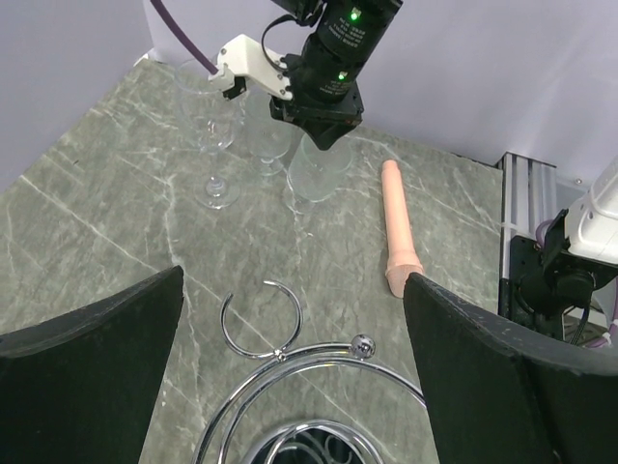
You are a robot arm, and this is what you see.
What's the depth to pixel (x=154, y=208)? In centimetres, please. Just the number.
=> 53.8
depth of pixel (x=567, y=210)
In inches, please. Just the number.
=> 16.9
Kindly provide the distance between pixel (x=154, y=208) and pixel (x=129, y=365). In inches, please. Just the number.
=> 18.5
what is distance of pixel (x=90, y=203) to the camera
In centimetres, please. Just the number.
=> 53.0
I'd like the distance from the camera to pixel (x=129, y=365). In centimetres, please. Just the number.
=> 10.6
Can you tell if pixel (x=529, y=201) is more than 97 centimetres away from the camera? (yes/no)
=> no
